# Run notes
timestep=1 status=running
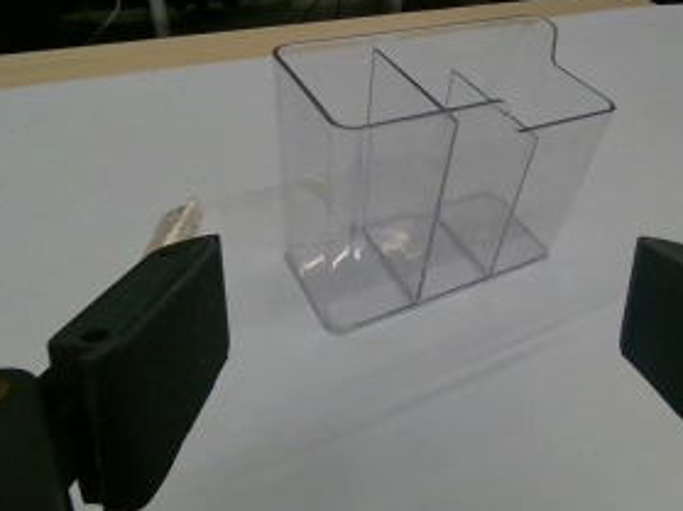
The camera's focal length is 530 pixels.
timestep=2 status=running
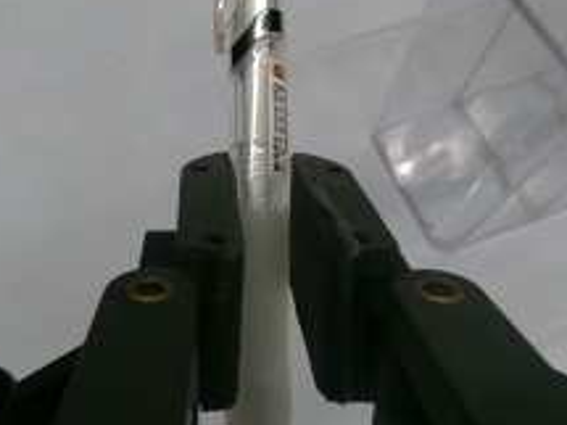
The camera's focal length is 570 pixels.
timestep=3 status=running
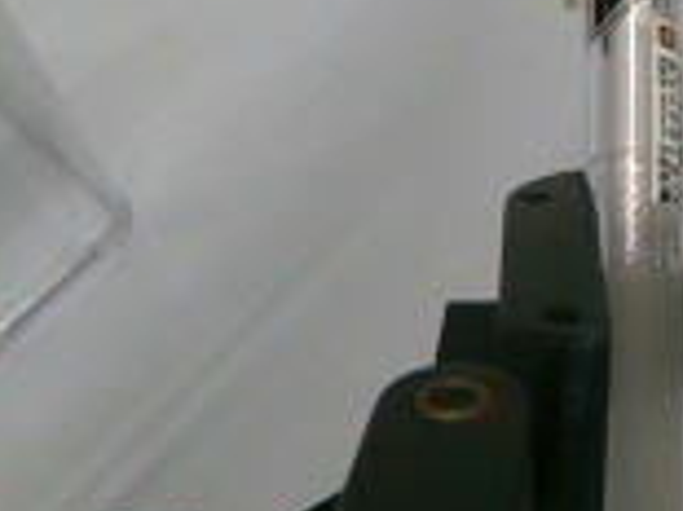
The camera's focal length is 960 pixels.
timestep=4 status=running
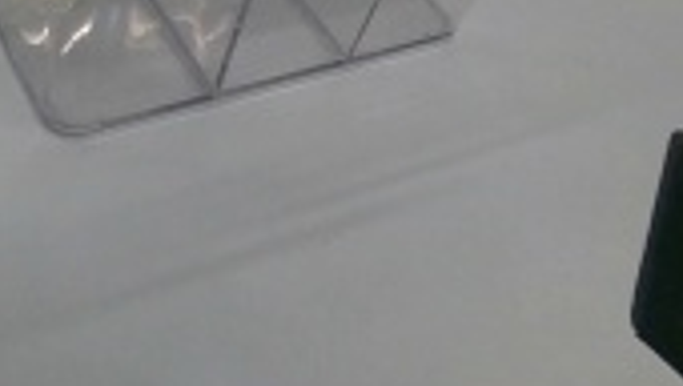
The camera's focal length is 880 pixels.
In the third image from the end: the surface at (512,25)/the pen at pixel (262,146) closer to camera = pen at pixel (262,146)
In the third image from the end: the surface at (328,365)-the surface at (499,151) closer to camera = surface at (328,365)
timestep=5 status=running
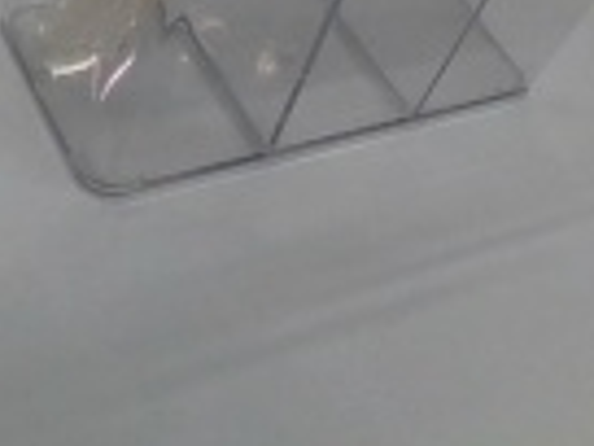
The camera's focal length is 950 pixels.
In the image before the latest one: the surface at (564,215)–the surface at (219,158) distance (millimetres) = 88
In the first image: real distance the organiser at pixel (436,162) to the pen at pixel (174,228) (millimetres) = 138
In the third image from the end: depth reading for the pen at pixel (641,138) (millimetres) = 95
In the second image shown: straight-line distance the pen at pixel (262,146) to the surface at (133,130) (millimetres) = 150
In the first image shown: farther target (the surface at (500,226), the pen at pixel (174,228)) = pen at pixel (174,228)
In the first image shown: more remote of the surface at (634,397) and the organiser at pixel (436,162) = surface at (634,397)
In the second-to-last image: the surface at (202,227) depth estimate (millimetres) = 191
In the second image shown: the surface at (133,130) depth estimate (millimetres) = 234
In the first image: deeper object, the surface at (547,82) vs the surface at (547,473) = surface at (547,82)
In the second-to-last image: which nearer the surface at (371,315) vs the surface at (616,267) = surface at (371,315)
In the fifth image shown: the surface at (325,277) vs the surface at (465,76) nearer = surface at (325,277)
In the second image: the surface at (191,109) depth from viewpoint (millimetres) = 241
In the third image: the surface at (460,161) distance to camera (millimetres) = 230
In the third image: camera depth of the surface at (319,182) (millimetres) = 230
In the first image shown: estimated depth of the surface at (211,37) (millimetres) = 477
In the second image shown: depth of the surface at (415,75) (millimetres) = 196
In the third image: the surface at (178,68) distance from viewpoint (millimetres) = 243
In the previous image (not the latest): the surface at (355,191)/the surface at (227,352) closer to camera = surface at (227,352)
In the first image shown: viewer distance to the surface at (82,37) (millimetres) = 1707
